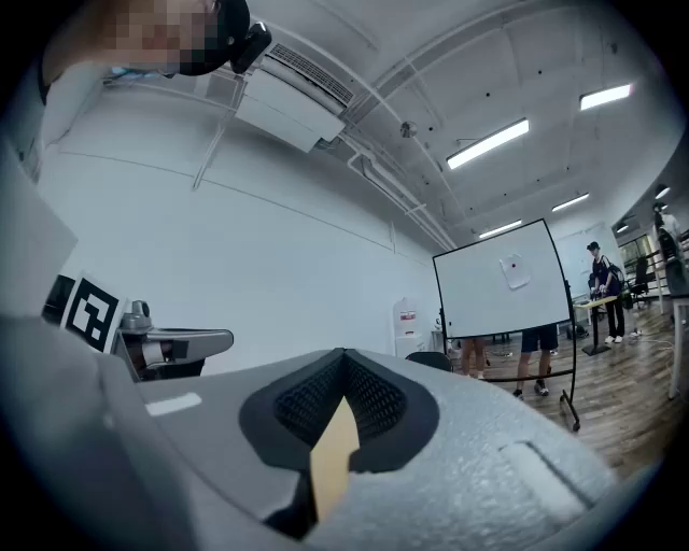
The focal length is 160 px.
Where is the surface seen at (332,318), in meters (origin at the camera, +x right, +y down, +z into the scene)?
(-0.113, 0.411, 1.403)

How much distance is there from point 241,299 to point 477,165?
4.049 metres

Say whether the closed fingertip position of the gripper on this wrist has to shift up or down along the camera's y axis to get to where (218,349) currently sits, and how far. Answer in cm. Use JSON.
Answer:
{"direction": "down", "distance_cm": 3.7}

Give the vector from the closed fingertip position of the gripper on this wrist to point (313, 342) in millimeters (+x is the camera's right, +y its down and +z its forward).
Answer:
(-241, 514, 1116)

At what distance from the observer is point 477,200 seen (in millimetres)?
3115

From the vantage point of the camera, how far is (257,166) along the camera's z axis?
125.8 centimetres

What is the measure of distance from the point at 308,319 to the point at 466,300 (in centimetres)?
142.9

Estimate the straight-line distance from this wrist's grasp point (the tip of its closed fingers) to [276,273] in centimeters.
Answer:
118.4

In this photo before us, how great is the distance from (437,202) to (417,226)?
792 millimetres

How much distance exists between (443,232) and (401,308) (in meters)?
2.033

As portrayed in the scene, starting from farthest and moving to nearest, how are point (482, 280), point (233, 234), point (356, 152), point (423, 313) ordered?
point (423, 313)
point (356, 152)
point (482, 280)
point (233, 234)

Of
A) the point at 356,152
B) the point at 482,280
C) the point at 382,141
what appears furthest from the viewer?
the point at 382,141

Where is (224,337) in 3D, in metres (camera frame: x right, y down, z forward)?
(-0.145, 0.079, 0.162)

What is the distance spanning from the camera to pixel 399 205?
2.215 metres

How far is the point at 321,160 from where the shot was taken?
1.860m

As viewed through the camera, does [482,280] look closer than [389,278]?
Yes

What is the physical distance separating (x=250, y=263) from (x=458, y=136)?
3206mm

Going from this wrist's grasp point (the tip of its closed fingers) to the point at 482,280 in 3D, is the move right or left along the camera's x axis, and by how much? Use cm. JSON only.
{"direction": "right", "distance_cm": 124.7}

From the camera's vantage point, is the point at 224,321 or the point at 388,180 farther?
the point at 388,180

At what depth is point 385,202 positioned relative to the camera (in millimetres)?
2705

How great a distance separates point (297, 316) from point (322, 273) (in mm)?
448

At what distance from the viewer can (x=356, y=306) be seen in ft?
5.360

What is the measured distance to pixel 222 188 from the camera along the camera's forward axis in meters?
1.012

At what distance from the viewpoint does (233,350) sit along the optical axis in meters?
0.839

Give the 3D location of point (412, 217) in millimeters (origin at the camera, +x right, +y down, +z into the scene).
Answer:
(1119, -887, 2497)

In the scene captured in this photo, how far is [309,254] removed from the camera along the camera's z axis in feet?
4.636
